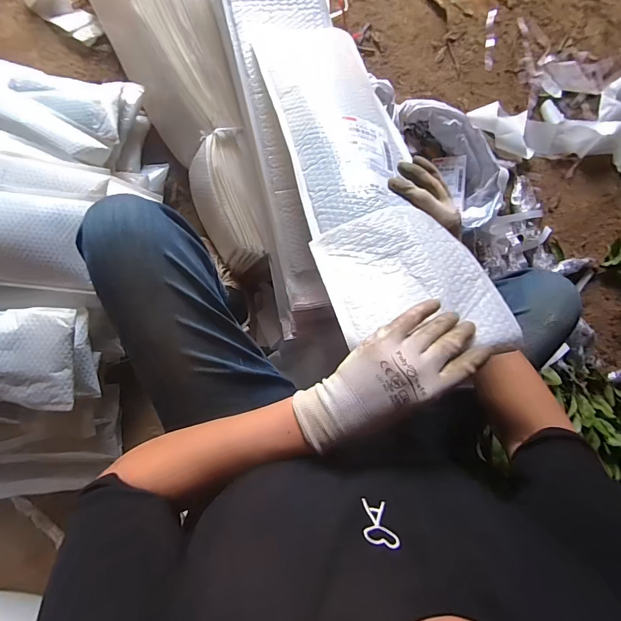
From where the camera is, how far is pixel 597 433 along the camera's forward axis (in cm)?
86.0

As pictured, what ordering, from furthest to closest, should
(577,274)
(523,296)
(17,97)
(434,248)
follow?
(577,274)
(17,97)
(523,296)
(434,248)

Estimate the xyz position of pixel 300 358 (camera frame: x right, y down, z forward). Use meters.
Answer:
(-0.023, 0.108, 0.823)

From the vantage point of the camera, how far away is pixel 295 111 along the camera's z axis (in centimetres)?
49.7

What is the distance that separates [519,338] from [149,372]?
43.3cm

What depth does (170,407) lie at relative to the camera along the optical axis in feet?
1.60

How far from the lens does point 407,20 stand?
961 mm

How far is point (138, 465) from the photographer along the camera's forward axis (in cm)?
34.2

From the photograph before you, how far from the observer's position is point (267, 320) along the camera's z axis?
834mm

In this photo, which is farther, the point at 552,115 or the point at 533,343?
the point at 552,115

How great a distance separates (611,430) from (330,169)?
0.95 metres

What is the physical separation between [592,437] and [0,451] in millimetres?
1337

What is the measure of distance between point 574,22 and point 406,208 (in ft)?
3.69

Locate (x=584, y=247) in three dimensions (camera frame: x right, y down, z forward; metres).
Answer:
(0.749, -0.173, 0.989)

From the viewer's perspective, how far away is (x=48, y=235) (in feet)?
2.09

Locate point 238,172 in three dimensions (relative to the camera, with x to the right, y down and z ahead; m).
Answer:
(-0.144, -0.275, 0.722)

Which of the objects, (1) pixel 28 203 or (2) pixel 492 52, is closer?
(1) pixel 28 203

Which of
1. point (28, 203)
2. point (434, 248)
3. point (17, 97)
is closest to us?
point (434, 248)

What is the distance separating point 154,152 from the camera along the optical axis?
0.84 m

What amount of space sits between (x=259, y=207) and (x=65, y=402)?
496mm

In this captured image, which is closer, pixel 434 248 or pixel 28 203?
pixel 434 248

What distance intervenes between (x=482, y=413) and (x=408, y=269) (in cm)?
23.1

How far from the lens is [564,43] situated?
1018 mm
